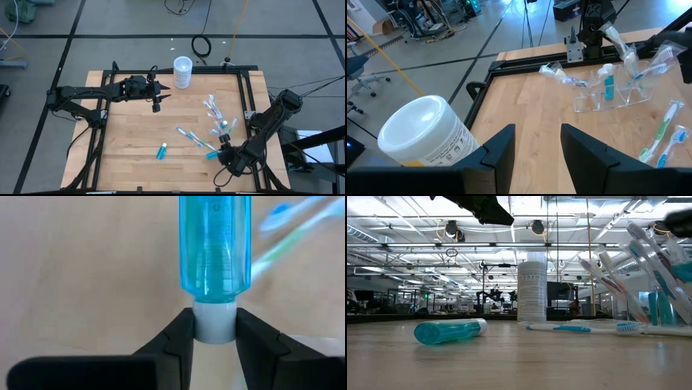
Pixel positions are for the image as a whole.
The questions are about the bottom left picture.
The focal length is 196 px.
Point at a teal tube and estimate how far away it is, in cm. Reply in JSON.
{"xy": [215, 233], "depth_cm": 8.0}
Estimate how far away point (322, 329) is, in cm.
19.6
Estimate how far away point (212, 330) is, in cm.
8.7
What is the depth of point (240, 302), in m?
0.168
